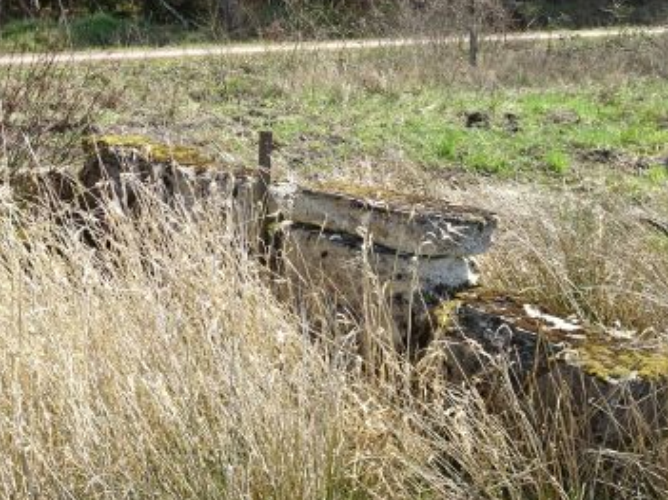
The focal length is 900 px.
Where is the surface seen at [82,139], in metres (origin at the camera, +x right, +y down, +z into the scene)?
(-1.67, -0.73, 5.84)

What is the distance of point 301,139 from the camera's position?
29.2 feet

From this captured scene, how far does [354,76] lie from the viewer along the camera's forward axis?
12639 millimetres

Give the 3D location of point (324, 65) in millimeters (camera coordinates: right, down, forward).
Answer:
(-144, -2703, 12935)

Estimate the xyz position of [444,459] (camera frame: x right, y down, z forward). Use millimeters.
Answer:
(366, 696, 3089)

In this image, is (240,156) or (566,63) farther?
(566,63)

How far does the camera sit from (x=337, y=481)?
2788 mm

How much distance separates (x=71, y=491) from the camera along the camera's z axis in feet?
8.42

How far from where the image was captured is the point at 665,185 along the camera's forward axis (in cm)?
716

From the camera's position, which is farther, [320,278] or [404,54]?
[404,54]

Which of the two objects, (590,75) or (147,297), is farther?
(590,75)

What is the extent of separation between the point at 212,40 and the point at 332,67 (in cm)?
532

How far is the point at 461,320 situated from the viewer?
342cm

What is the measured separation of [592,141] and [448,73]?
15.2ft

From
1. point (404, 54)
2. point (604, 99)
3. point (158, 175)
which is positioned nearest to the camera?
point (158, 175)

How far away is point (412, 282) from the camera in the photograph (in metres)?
3.60

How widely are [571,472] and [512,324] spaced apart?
1.99 ft

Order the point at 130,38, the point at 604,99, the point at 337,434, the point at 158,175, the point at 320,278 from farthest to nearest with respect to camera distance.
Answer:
the point at 130,38 > the point at 604,99 > the point at 158,175 > the point at 320,278 > the point at 337,434

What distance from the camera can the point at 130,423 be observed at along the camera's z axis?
269cm

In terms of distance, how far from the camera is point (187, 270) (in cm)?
311

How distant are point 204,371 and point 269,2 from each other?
74.5ft

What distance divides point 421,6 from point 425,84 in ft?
11.1

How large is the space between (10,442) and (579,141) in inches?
290
